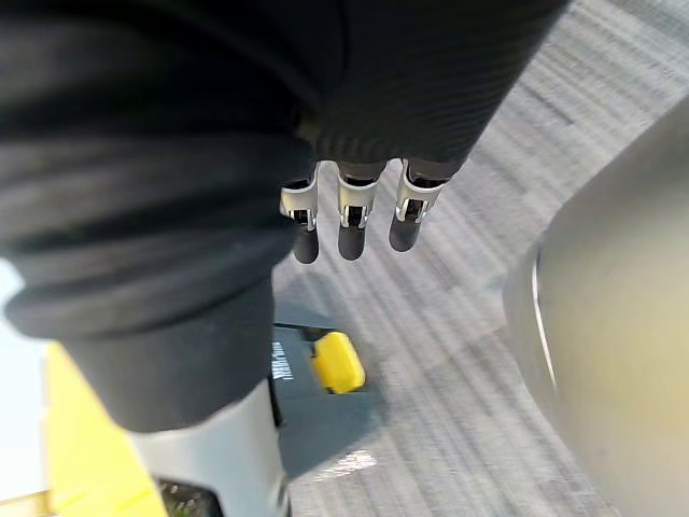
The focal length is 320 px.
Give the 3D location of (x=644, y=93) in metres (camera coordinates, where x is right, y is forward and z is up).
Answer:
(0.481, 0.498, 0.276)

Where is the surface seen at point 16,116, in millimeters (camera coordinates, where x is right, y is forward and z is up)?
(-35, 35, 17)

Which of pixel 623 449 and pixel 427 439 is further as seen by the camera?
pixel 427 439

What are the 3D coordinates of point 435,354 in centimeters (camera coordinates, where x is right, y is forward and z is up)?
(18.4, 60.1, -15.6)

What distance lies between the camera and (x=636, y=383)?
114 millimetres

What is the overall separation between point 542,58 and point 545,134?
0.151 meters

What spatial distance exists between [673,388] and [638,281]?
0.119 ft

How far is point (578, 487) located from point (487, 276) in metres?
0.334

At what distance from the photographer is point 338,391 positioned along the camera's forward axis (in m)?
0.625

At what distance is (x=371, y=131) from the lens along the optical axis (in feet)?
0.239

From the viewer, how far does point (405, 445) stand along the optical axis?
600 mm

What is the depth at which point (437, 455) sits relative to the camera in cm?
56.9

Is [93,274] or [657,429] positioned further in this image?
[657,429]

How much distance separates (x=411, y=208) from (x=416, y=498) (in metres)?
0.615

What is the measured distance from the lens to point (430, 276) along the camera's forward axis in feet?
2.084

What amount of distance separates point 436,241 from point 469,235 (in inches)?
2.44

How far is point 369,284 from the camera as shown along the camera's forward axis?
699 millimetres

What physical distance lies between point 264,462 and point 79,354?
4.2 cm

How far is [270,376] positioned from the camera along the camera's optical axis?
0.070 meters

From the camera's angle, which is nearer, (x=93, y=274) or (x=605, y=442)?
(x=93, y=274)

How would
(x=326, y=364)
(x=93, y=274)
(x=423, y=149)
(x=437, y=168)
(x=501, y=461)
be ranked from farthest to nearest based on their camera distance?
(x=326, y=364) → (x=501, y=461) → (x=437, y=168) → (x=423, y=149) → (x=93, y=274)

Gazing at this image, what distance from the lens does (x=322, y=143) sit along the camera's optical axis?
7.5 cm

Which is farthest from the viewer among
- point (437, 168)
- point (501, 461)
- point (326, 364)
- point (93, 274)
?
point (326, 364)
